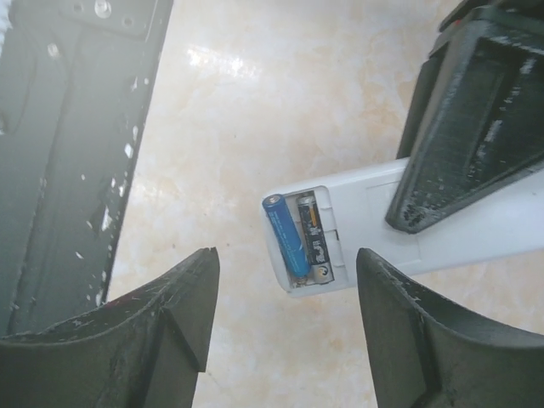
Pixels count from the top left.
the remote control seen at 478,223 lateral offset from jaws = Right by 8.4 cm
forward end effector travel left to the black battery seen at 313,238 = 1.8 cm
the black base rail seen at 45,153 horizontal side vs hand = Left
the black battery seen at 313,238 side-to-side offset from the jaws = Right by 1.2 cm
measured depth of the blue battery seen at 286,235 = 16.8 cm
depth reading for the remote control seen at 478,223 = 15.8 cm
